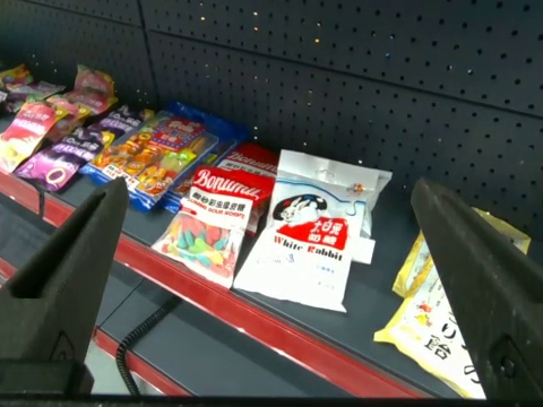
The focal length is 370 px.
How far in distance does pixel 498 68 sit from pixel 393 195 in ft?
0.740

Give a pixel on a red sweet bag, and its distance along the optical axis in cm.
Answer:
(217,215), 52.4 cm

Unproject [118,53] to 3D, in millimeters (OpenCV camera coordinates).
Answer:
(-312, -305, 727)

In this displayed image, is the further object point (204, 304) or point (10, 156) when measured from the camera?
point (10, 156)

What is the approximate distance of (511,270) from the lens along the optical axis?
0.303 feet

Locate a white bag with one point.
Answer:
(315, 236)

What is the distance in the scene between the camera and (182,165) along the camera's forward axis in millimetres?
600

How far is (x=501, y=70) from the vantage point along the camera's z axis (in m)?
0.460

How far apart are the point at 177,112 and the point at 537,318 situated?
0.690 metres

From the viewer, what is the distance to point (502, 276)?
3.54 inches

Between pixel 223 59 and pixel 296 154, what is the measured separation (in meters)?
0.216

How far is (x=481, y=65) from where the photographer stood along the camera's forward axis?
46.6 centimetres

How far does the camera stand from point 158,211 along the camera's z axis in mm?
563

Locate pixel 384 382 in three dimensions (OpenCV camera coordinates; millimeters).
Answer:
(123, 198, 420)

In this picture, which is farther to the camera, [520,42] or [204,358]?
[204,358]

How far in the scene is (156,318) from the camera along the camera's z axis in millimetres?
838

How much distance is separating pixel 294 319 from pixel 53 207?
1.418 ft

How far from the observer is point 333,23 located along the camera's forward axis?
20.11 inches

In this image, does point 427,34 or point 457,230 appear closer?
point 457,230
